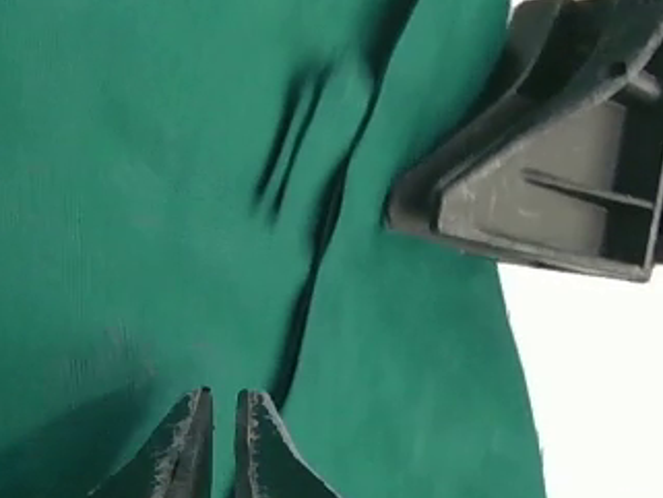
viewer distance to the spot at (38, 401):
0.13 m
direct distance the spot at (67, 341)–the spot at (343, 352):
0.10 m
front-most of the spot at (641, 408), the spot at (110, 319):
The spot at (110, 319)
greater camera distance (the spot at (242, 356), the spot at (67, 341)):
The spot at (242, 356)
